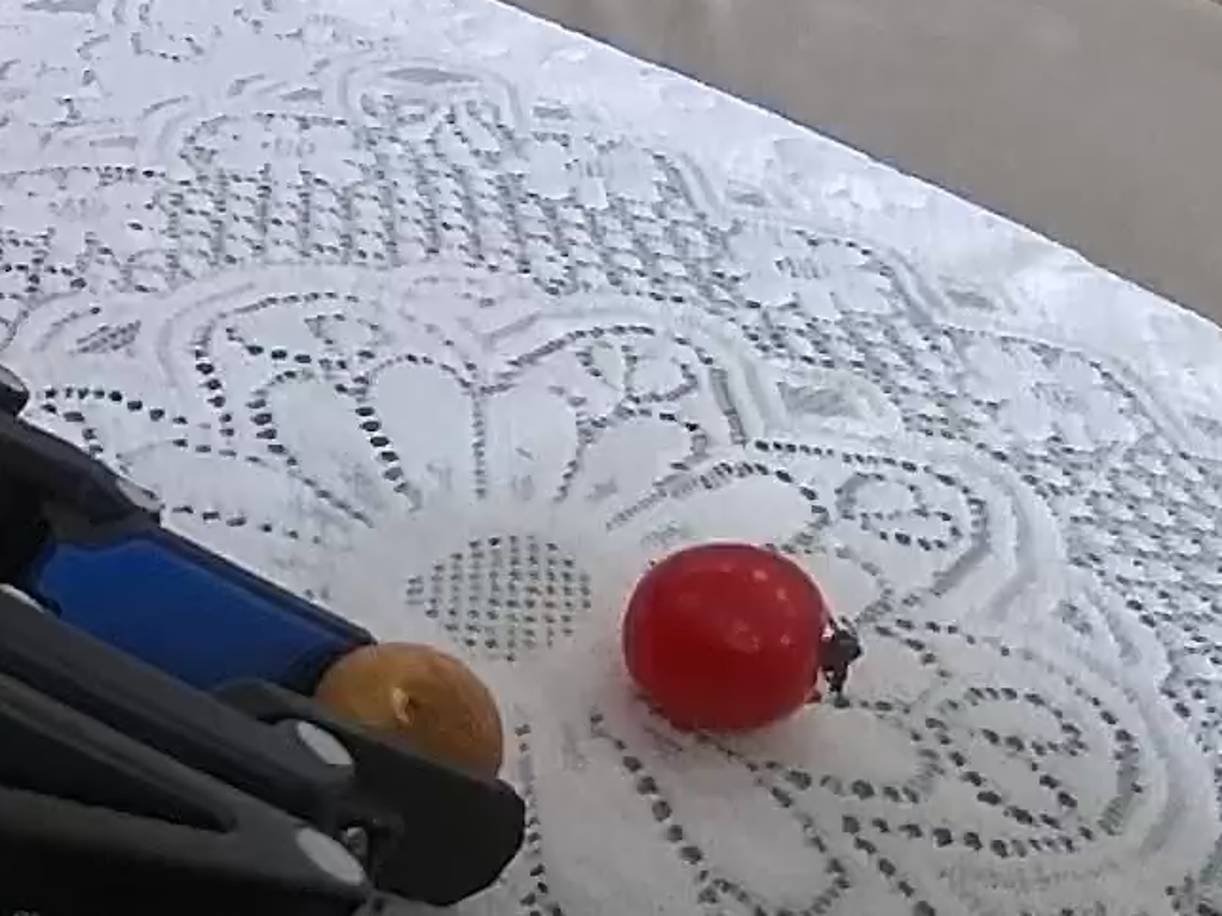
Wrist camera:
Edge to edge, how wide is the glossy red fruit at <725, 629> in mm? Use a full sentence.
The width across the glossy red fruit at <725, 629> works out to 32 mm.

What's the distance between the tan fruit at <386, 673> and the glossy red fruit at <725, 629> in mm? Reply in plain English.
Straight-line distance, the tan fruit at <386, 673> to the glossy red fruit at <725, 629>: 59 mm.

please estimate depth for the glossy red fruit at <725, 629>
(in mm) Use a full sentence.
Relative to the camera, the glossy red fruit at <725, 629> sits at a depth of 222 mm.

